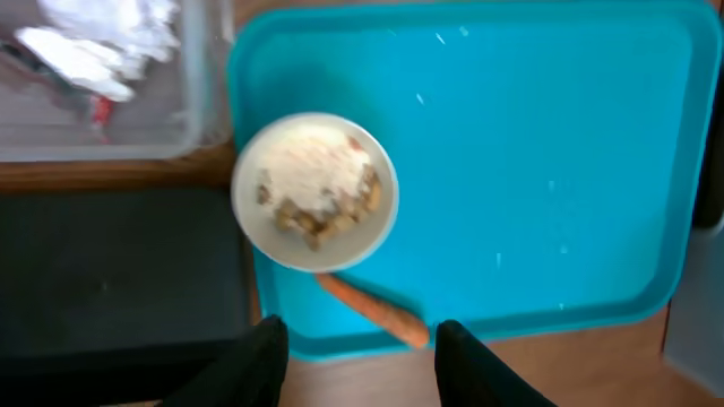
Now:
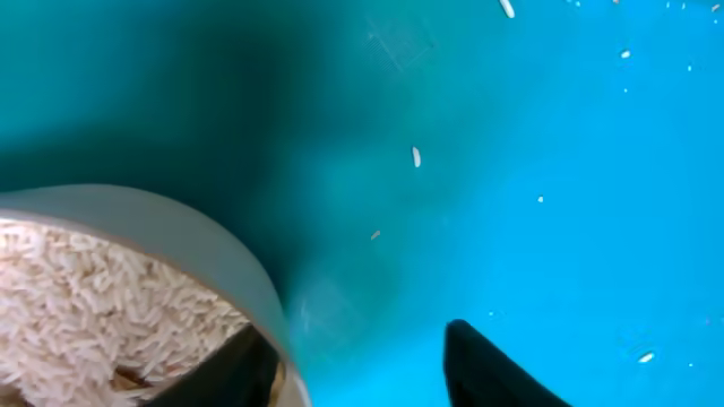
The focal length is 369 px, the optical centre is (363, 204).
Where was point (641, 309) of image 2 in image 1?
[539, 156]
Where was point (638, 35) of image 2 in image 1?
[494, 39]
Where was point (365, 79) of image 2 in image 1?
[397, 73]
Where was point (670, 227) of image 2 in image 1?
[537, 113]
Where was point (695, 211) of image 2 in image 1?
[546, 104]
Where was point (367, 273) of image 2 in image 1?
[409, 150]
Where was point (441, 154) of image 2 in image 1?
[429, 96]
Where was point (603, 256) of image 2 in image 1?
[510, 131]
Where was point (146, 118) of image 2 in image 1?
[325, 99]
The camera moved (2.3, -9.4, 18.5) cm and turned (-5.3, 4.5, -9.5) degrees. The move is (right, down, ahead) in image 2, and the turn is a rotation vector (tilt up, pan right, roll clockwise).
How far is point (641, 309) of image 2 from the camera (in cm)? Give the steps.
Match in image 1: (539, 156)
Lens distortion: small
With the camera's turn undone = (539, 156) rotated by (5.3, -4.5, 9.5) degrees = (515, 150)
Shift in y = 150 − 309 = -159 px
Pixels from centre = 150 − 204 = -54 px
Depth = (focal length × move down − pixels from centre × move ahead) ÷ shift = (369 × (-9.4) − (-54) × 18.5) ÷ (-159) = (-3468.6 − (-999)) ÷ (-159) = -2469.6 ÷ (-159) = 15.5 cm
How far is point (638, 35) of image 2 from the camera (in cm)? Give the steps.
Match in image 1: (494, 39)
Lens distortion: small
With the camera's turn undone = (494, 39) rotated by (5.3, -4.5, 9.5) degrees = (496, 24)
Shift in x = 496 − 638 = -142 px
Pixels from centre = 496 − 363 = 133 px
Depth = (focal length × move right − pixels from centre × move ahead) ÷ shift = (369 × 2.3 − 133 × 18.5) ÷ (-142) = (848.7 − 2460.5) ÷ (-142) = -1611.8 ÷ (-142) = 11.4 cm
